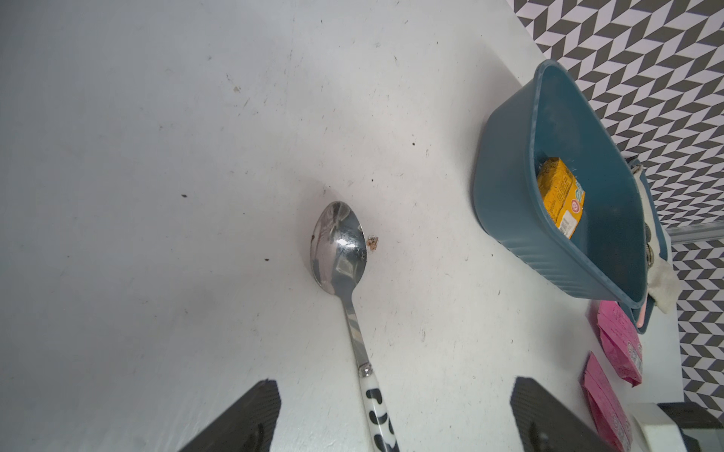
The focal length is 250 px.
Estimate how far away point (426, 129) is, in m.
0.228
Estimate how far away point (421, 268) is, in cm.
20.0
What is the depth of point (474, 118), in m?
0.272
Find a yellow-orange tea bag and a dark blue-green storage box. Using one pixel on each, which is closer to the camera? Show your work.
Yellow-orange tea bag: pixel (560, 196), depth ≈ 28.1 cm
Dark blue-green storage box: pixel (506, 164), depth ≈ 20.3 cm
Depths: 20.3 < 28.1
Closer to the camera: dark blue-green storage box
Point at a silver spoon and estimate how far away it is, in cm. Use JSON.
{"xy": [340, 243], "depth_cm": 13.9}
